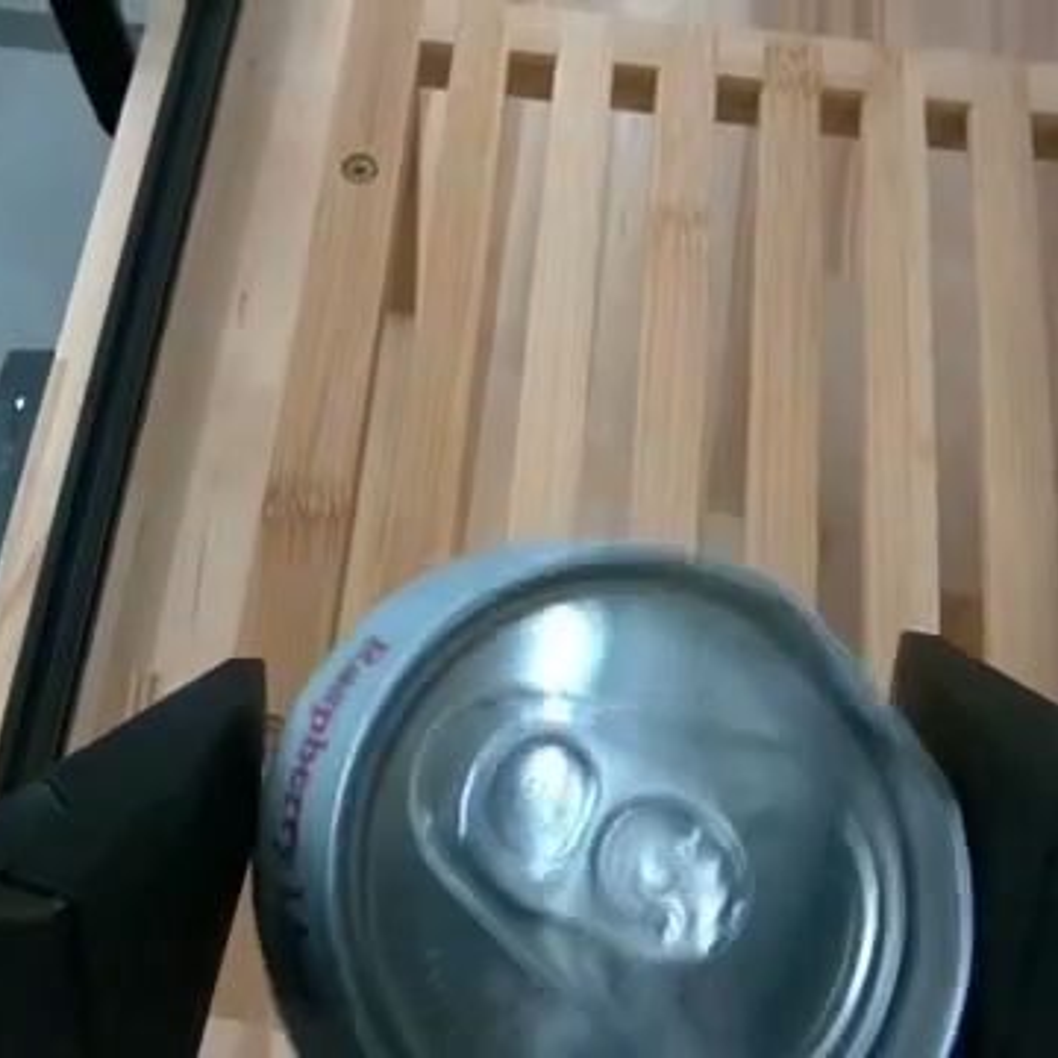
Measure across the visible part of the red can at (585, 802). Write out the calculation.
Physical size ≈ 6.0 cm
Opposite edges: (268, 802), (950, 802)
Apparent size = 950 - 268 = 682 px
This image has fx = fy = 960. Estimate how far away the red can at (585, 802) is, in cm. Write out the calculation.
Distance from the camera = focal length · physical size / apparent size = 960 · 6.0 / 682 = 8.4 cm
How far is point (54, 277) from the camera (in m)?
1.371
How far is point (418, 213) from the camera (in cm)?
23.8
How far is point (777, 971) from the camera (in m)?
0.077
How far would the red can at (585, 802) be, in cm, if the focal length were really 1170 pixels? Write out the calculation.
Distance from the camera = focal length · physical size / apparent size = 1170 · 6.0 / 682 = 10.3 cm
